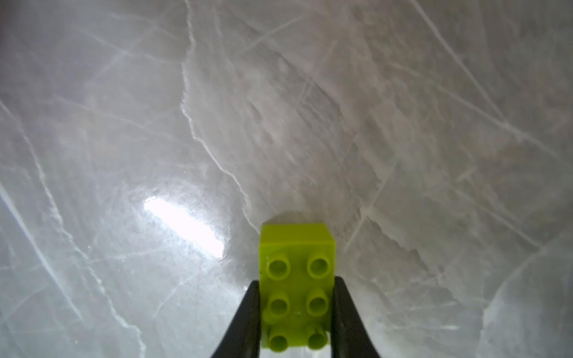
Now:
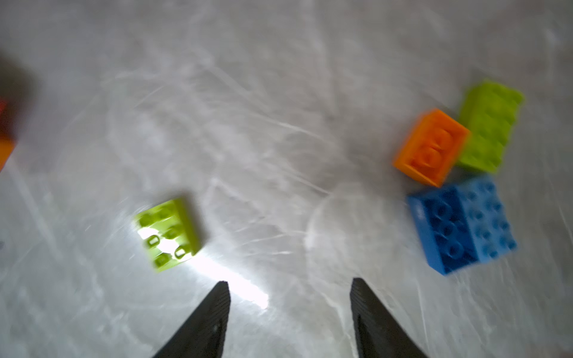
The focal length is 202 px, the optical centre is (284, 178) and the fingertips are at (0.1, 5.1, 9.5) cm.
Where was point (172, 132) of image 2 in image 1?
[306, 117]
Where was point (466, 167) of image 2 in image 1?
out of view
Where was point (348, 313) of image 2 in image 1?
out of view
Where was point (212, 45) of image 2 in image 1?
out of view
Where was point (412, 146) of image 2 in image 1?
out of view
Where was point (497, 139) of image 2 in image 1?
out of view
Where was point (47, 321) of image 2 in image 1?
out of view
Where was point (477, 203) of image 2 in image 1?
out of view
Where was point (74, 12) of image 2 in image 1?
out of view
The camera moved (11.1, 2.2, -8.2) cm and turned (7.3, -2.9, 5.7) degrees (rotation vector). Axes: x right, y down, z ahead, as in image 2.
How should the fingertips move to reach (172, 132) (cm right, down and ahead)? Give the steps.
Match in image 1: (306, 117)
Lens distortion: small
Corrected for the turn = (306, 117) rotated by (-7.3, 2.9, -5.7) degrees = (311, 142)
Disparity in x = 311 - 172 = 139 px
Pixels from centre = 311 - 284 = 27 px
Depth = (focal length * move right - pixels from centre * move ahead) / disparity = (202 * 11.1 - 27 * (-8.2)) / 139 = (2242.2 - (-221.4)) / 139 = 2463.6 / 139 = 17.7 cm
Right of the camera: about -9.9 cm
Down from the camera: about -3.7 cm
Offset = (right, down, depth) - fingertips = (-9.9, -3.7, 17.7) - (0.1, 5.1, 9.5) = (-10.0, -8.8, 8.2) cm
Between the fingers? no
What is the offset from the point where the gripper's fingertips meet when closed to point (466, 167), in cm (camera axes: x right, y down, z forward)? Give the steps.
Match in image 1: out of view, so can't triangulate
Depth: about 17.1 cm
Right of the camera = (x - centre x) * depth / focal length = (466 - 284) * 17.1 / 202 = 15.4 cm
Down from the camera = (y - centre y) * depth / focal length = (167 - 178) * 17.1 / 202 = -0.9 cm
Offset = (right, down, depth) - fingertips = (15.4, -0.9, 17.1) - (0.1, 5.1, 9.5) = (15.3, -6.0, 7.6) cm
Between the fingers? no
